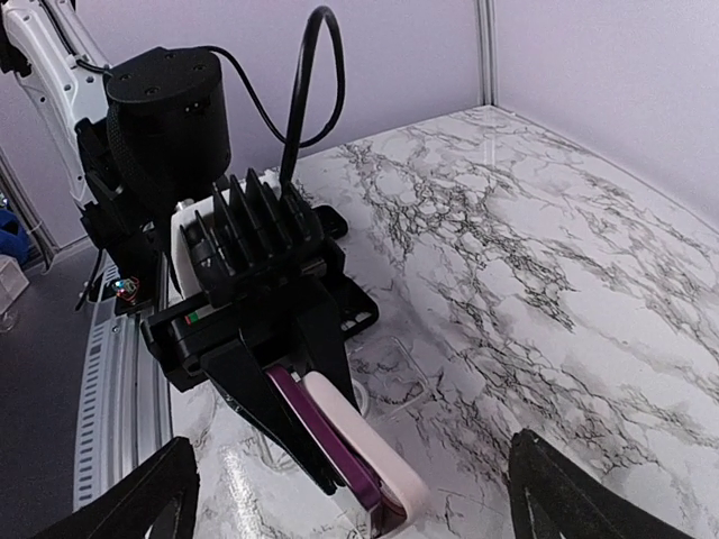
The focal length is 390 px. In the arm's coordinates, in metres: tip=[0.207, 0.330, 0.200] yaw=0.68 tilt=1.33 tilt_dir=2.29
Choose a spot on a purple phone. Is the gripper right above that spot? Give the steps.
Purple phone: at (353, 471)
Spot straight below the gripper: (369, 495)
Error right in the image ≈ -0.005 m
Error up in the image ≈ 0.009 m
Image right, in the arm's axes = (cos(yaw), sin(yaw)) = (cos(0.68), sin(0.68)) = (0.778, 0.629)
Image up, in the arm's axes = (-sin(yaw), cos(yaw)) = (-0.629, 0.778)
Move = error right × image right + error up × image up = -0.005 × (0.778, 0.629) + 0.009 × (-0.629, 0.778) = (-0.010, 0.004) m
Target = tip + move = (0.207, 0.330) + (-0.010, 0.004) = (0.197, 0.334) m
Distance to move = √((-0.010)² + 0.004²) = 0.011 m
Lined up (within 0.02 m)? 0.011 < 0.02, so yes
